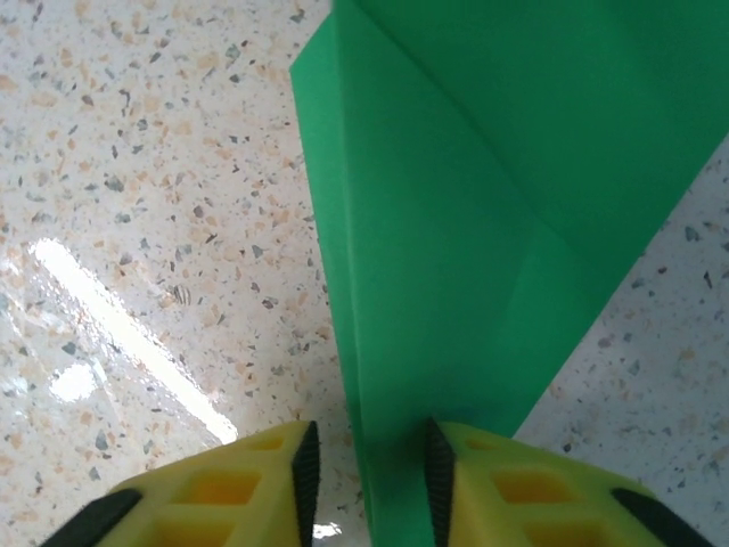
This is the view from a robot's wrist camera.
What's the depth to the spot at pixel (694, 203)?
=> 110 mm
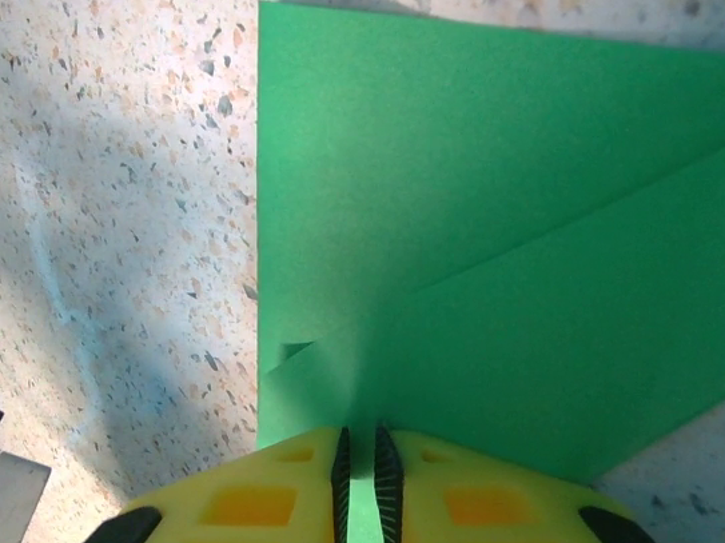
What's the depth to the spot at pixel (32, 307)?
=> 177 mm
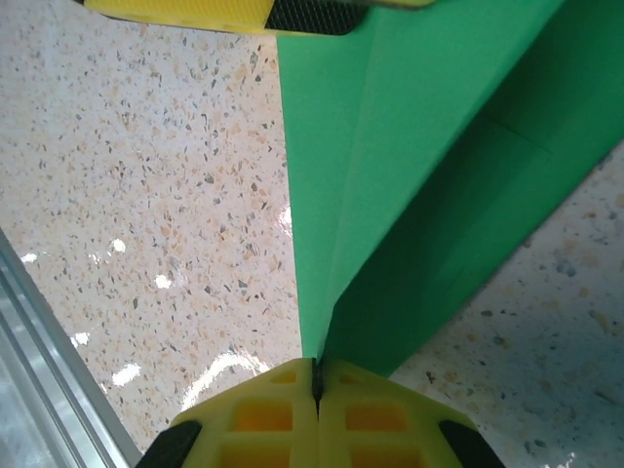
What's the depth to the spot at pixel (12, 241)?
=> 235 mm
